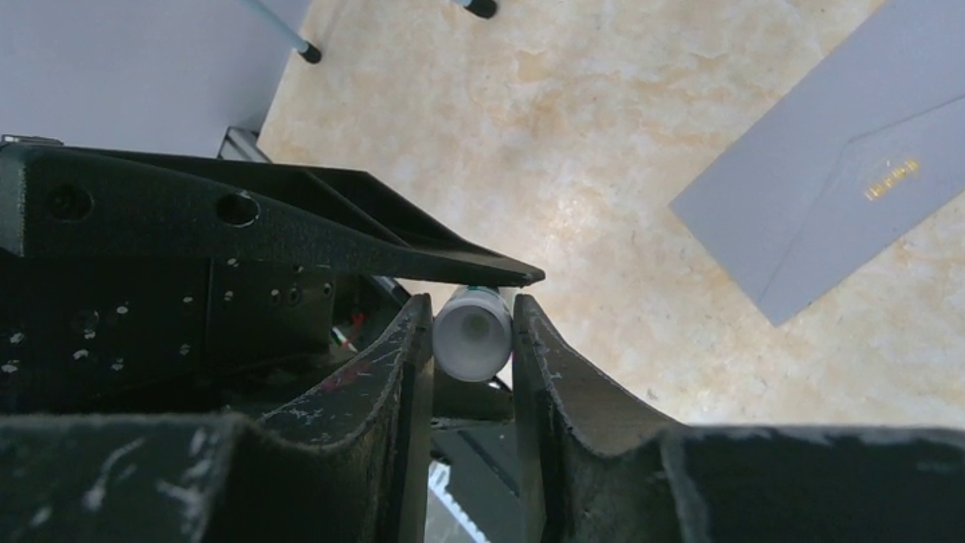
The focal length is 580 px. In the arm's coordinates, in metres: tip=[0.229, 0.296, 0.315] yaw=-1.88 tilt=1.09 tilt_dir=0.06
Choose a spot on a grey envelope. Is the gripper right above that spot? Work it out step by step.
Grey envelope: pixel (933, 93)
Going straight down, the gripper lands at: (736, 294)
Offset right in the image ≈ 0.117 m
Offset up in the image ≈ 0.118 m
Image right, in the arm's axes = (cos(yaw), sin(yaw)) = (cos(-1.88), sin(-1.88)) = (-0.304, -0.953)
Image up, in the arm's axes = (-sin(yaw), cos(yaw)) = (0.953, -0.304)
Move = offset right · image right + offset up · image up = 0.117 · (-0.304, -0.953) + 0.118 · (0.953, -0.304) = (0.077, -0.147) m
Goal = tip + move = (0.229, 0.296) + (0.077, -0.147) = (0.306, 0.149) m
Distance to move = √(0.077² + (-0.147)²) = 0.166 m
Lined up (within 0.02 m)? 0.166 ≥ 0.02, so no
